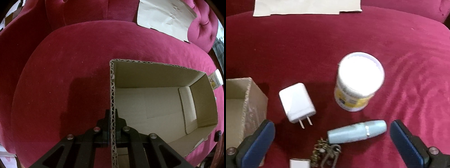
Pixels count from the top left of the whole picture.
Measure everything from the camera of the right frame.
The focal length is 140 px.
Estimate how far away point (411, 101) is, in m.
0.23
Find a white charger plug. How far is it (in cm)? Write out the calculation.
Position in the image: (296, 102)
Edge pixels: (289, 86), (303, 119)
Apparent size = √((303 − 289)² + (119 − 86)²) = 36 px
True size ≈ 5.4 cm
Distance from the camera = focal length × true size / apparent size = 140 × 5.4 / 36 = 21.0 cm
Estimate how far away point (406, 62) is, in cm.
26.8
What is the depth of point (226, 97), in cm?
20.3
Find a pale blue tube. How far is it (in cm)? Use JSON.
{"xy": [356, 133], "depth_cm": 18.4}
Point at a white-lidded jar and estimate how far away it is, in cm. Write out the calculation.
Position in the image: (358, 81)
Edge pixels: (338, 67), (374, 94)
Apparent size = √((374 − 338)² + (94 − 67)²) = 45 px
True size ≈ 5.3 cm
Distance from the camera = focal length × true size / apparent size = 140 × 5.3 / 45 = 16.5 cm
